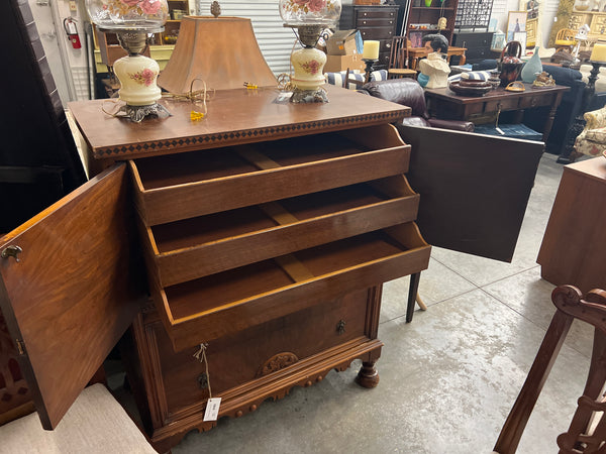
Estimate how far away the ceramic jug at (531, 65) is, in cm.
434.8
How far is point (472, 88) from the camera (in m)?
3.699
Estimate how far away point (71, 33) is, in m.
4.500
